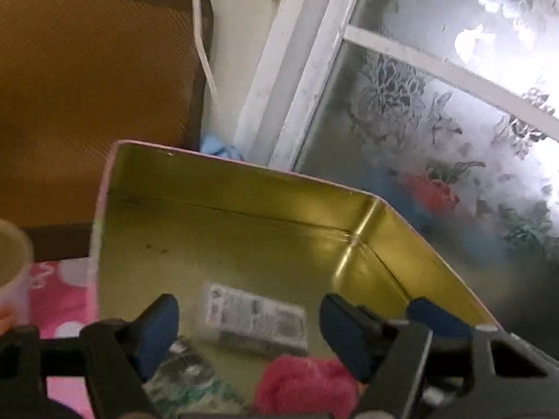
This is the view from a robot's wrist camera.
> Quick question, how long is the small printed packet at (256, 319) (centimetres)? No need to be exact.
8 cm.
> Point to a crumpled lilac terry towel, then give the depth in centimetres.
No crumpled lilac terry towel visible.
> Need depth of the pink fluffy cloth from the camera. I need it in centimetres. No need to be exact.
21 cm.
> Tell me the distance between the camera and the open gold-lined tin box at (246, 227). I need it in centimetres. No need to be exact.
43 cm.
